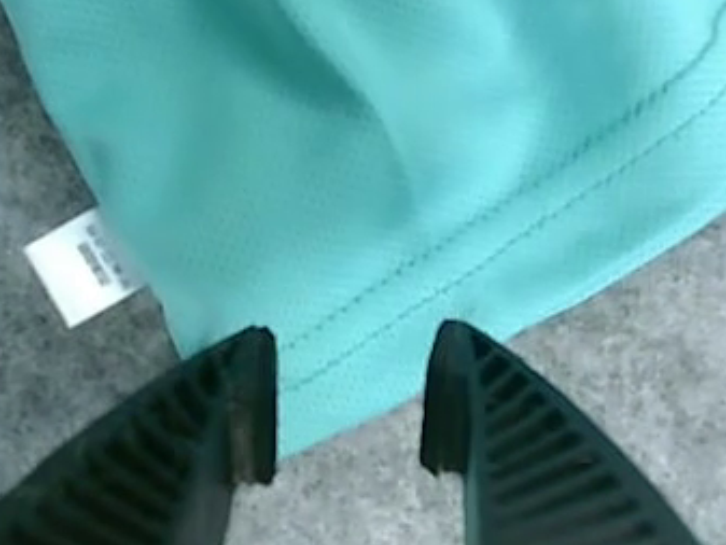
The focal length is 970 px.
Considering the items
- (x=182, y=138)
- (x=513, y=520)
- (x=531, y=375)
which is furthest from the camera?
(x=182, y=138)

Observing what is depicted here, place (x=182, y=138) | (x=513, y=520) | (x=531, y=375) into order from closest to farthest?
(x=513, y=520) < (x=531, y=375) < (x=182, y=138)

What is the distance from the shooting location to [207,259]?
0.483ft

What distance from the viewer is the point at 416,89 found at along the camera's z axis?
0.484 feet

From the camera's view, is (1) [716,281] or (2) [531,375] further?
(1) [716,281]

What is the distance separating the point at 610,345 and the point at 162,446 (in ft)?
0.311

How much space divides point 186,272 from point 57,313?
28mm

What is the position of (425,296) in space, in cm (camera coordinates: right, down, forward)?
(1.0, 0.4, 15.3)

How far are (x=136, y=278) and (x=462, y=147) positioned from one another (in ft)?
0.189

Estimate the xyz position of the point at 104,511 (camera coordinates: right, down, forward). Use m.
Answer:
(-0.024, 0.022, 0.096)

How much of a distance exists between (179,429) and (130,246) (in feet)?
0.155

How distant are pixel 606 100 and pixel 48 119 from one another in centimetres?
9.1

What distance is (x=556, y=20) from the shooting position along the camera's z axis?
157mm

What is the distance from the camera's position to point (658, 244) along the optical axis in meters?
0.164

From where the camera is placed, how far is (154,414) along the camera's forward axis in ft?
0.358

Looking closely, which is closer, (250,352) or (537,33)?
(250,352)

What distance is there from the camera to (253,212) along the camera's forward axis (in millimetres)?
147

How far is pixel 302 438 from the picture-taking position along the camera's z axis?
0.157 metres

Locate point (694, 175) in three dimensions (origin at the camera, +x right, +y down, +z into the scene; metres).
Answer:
(0.056, -0.016, 0.161)

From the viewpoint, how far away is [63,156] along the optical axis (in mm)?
158

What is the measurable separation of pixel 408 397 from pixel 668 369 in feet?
0.164

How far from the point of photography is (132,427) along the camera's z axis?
0.107 meters
